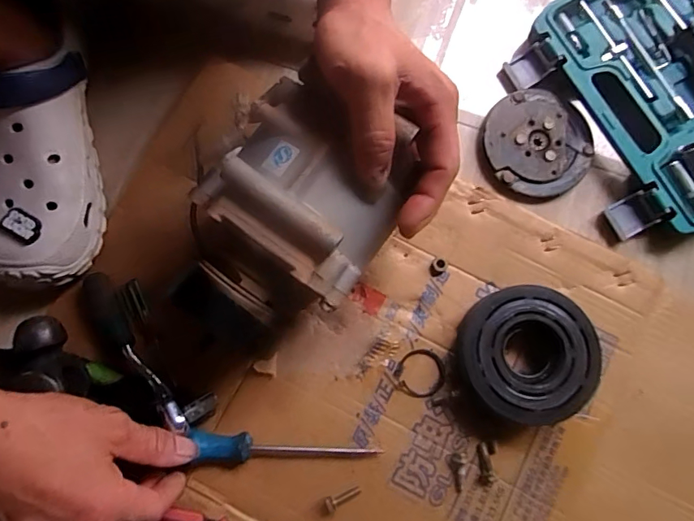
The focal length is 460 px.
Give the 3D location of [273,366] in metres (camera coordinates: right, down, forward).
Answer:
(-0.060, 0.086, 0.378)

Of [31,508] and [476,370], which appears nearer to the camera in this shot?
[31,508]

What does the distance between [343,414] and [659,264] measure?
30.8cm

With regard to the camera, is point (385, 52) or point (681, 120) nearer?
point (385, 52)

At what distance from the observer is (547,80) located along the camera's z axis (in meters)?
0.426

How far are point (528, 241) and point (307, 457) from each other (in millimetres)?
257

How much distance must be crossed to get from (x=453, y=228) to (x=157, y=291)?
256 millimetres

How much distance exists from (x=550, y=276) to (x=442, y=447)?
0.553 feet

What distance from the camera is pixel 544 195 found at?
41.6 cm

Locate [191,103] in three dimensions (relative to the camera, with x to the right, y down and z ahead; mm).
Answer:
(-140, -141, 413)

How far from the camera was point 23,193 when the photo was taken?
351 mm

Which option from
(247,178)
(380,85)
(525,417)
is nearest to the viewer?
(380,85)

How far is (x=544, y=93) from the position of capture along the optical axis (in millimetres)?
423

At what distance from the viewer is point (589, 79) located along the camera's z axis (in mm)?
413

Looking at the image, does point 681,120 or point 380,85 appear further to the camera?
point 681,120

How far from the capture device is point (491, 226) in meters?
0.404

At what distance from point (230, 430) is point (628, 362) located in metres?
0.331

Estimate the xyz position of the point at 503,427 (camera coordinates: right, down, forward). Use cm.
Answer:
(12.4, 13.2, 36.9)

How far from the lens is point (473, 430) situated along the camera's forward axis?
14.61 inches

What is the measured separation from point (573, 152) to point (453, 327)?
19.6cm

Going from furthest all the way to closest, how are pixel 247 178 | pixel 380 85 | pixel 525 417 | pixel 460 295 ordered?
pixel 460 295 → pixel 525 417 → pixel 247 178 → pixel 380 85

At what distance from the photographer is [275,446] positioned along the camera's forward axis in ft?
1.197

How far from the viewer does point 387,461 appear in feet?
1.207
